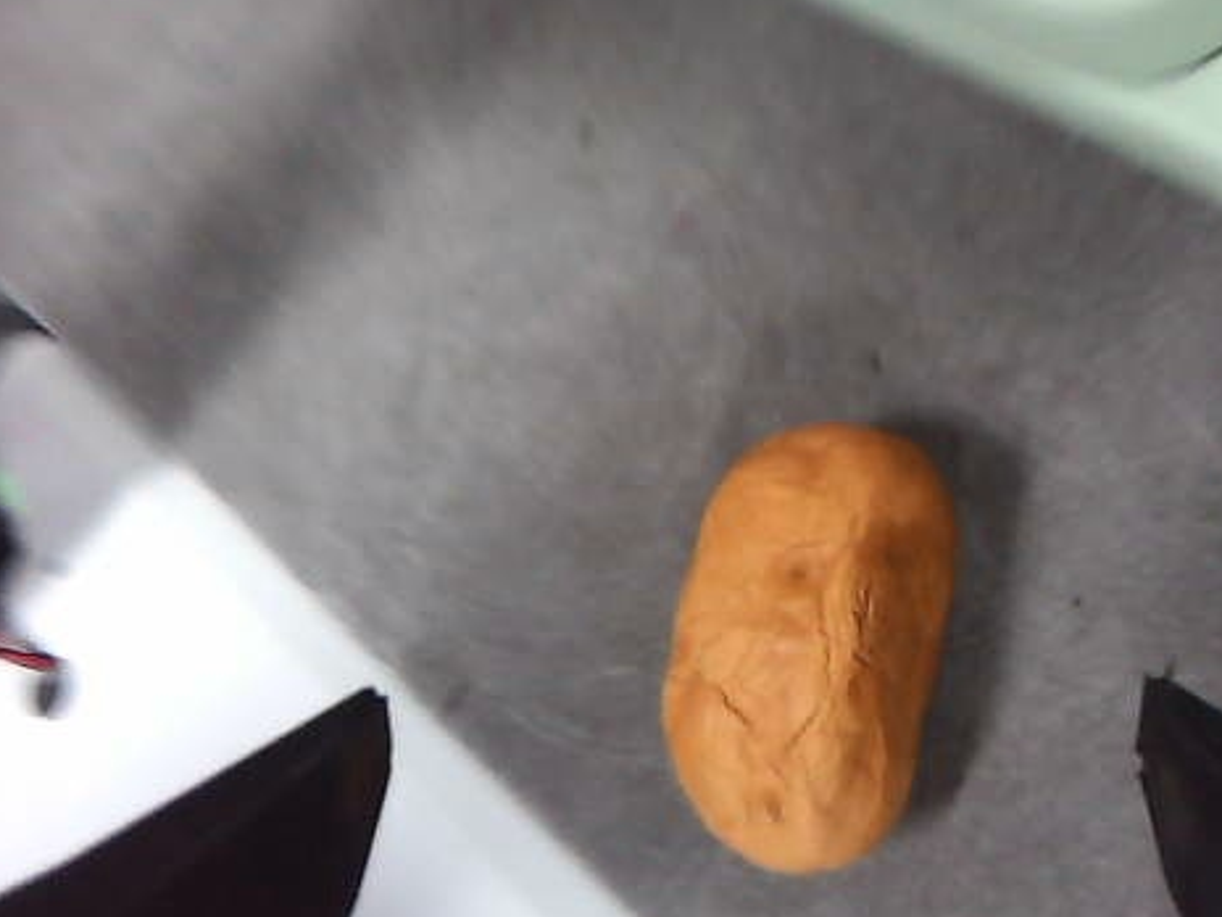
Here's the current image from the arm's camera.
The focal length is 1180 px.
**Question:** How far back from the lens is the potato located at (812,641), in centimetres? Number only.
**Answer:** 23.2

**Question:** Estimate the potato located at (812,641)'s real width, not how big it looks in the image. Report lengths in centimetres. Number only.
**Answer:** 5.7

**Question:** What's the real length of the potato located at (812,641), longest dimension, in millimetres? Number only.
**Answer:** 91

